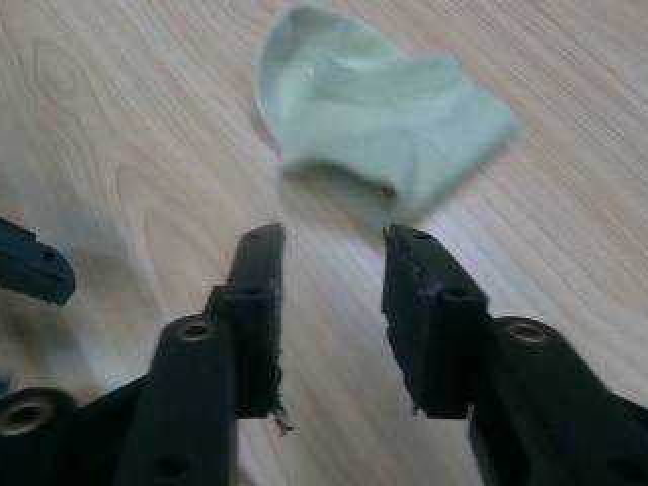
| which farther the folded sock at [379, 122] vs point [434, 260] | The folded sock at [379, 122] |
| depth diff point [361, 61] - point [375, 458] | 6.7 centimeters |
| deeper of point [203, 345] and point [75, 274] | Point [75, 274] |
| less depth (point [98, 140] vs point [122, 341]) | Point [122, 341] |
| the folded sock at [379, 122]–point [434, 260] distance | 11.5 centimeters |
